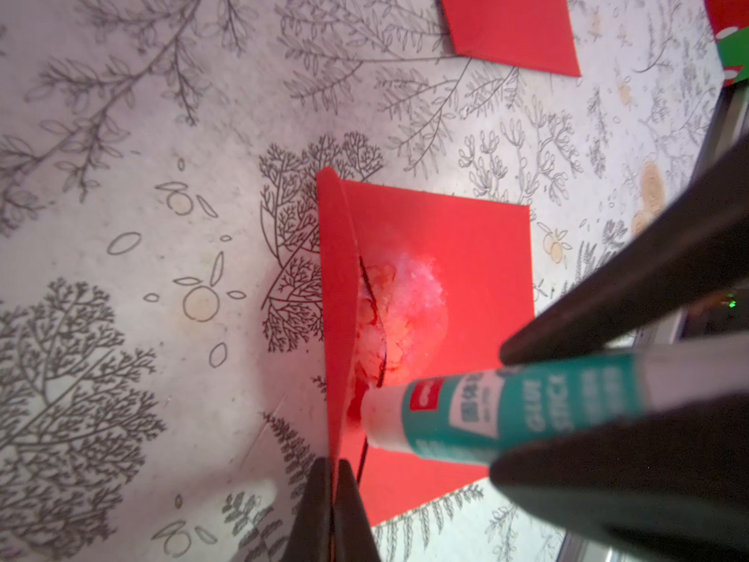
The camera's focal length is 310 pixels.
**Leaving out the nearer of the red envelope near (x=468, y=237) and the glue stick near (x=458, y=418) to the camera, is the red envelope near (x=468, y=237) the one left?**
Yes.

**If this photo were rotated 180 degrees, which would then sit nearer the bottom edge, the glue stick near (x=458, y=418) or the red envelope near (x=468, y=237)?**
The red envelope.

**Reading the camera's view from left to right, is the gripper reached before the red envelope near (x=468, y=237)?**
Yes.

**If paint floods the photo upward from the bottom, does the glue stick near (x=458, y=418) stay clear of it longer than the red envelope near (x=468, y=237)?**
No.

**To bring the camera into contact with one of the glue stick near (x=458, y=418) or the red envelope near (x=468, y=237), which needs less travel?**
The glue stick.

